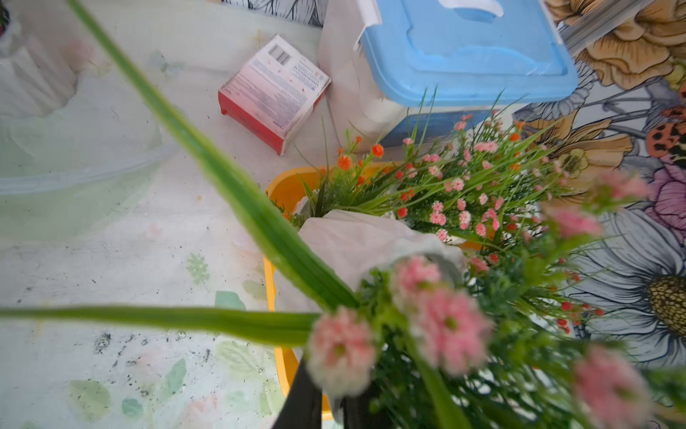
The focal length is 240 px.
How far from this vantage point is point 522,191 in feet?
0.926

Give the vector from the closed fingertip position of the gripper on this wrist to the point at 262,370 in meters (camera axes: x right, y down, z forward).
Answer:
(-0.088, 0.131, 0.191)

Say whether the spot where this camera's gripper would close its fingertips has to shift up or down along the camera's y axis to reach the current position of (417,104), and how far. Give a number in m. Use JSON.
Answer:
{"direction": "up", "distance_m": 0.148}

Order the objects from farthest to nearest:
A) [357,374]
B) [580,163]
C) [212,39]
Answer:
[580,163] → [212,39] → [357,374]

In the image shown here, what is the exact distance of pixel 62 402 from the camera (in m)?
0.228

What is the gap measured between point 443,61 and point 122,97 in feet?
1.294

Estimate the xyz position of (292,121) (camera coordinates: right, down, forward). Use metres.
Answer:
(-0.060, -0.112, 0.334)

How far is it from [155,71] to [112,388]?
359 mm

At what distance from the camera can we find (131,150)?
299mm

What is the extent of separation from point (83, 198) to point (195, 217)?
11.6 cm

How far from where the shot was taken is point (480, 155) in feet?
0.812

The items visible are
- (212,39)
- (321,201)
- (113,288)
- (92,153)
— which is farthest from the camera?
(212,39)

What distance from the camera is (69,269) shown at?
0.253 metres

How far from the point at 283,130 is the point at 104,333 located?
11.34 inches

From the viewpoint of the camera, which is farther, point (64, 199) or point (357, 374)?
point (64, 199)

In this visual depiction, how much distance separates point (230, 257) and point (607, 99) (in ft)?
2.475

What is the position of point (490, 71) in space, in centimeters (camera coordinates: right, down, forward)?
(17.8, -14.7, 27.8)

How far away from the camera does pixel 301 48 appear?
421 millimetres

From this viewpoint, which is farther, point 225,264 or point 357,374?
point 225,264

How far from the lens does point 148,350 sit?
0.258m

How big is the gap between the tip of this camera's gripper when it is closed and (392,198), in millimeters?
151

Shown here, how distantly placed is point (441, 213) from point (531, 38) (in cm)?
29.1

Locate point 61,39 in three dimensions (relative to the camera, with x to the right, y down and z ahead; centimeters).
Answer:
(-34.8, -19.9, 30.4)

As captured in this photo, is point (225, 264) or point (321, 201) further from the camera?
point (225, 264)

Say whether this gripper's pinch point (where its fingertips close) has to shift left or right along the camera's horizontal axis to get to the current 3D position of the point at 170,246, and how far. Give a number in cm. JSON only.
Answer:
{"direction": "left", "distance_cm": 19.7}

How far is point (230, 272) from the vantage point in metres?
0.302

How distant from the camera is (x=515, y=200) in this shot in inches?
10.93
